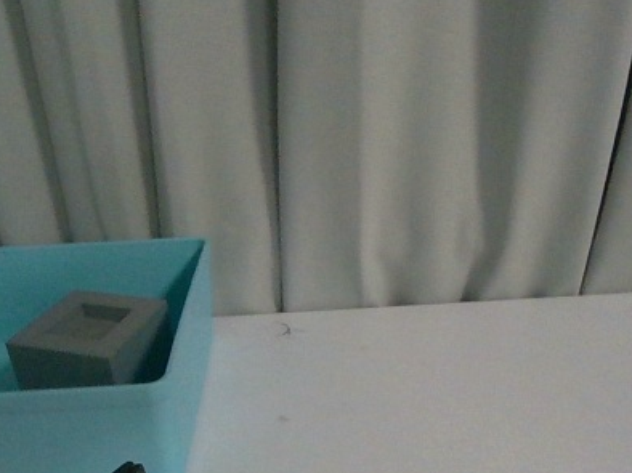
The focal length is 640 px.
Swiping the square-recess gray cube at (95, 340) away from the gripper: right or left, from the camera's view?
left
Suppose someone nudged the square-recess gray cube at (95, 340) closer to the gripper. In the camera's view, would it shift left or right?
right
